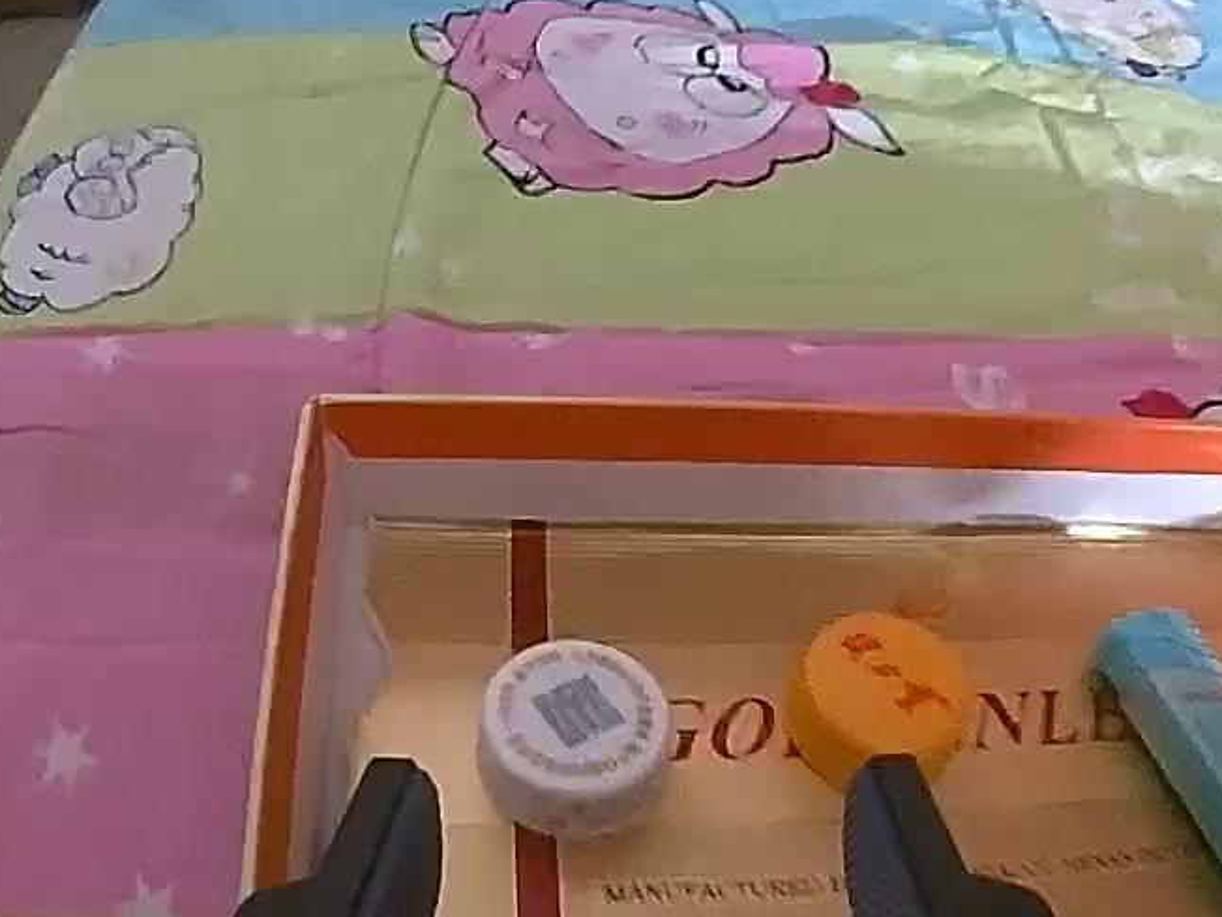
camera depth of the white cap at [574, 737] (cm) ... 17
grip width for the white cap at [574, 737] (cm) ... 3
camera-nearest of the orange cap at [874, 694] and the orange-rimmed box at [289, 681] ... orange-rimmed box
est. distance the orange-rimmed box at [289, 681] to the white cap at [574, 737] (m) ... 0.04
